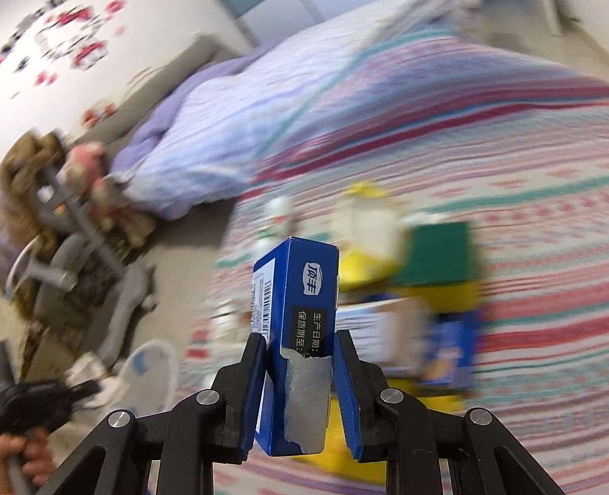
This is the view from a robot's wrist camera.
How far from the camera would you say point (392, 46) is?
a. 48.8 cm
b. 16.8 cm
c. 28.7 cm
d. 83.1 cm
c. 28.7 cm
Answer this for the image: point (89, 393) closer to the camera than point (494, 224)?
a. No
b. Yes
a. No
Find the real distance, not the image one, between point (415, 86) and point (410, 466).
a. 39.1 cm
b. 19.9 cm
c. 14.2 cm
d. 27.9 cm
a. 39.1 cm
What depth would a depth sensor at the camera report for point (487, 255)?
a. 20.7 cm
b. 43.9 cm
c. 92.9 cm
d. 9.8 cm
a. 20.7 cm
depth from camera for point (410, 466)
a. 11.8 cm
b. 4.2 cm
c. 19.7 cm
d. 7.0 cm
b. 4.2 cm
